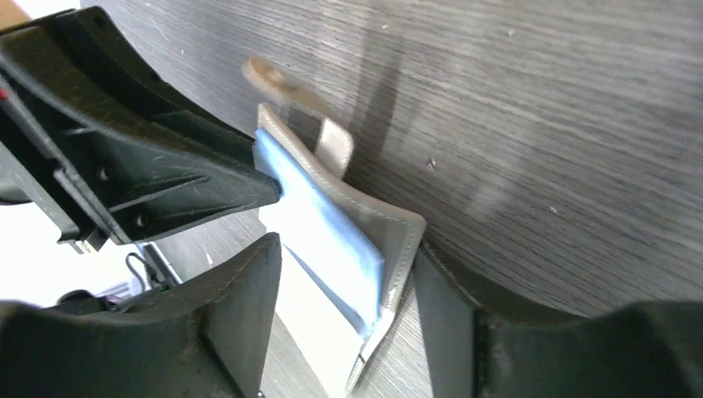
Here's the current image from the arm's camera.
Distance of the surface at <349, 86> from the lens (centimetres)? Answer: 16cm
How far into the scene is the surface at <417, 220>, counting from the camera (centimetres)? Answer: 14cm
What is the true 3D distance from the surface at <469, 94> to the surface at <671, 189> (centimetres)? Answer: 6cm
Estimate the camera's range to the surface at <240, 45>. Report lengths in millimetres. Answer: 207mm
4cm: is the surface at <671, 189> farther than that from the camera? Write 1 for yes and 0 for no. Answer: 1
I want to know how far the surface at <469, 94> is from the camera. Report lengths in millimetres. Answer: 118mm
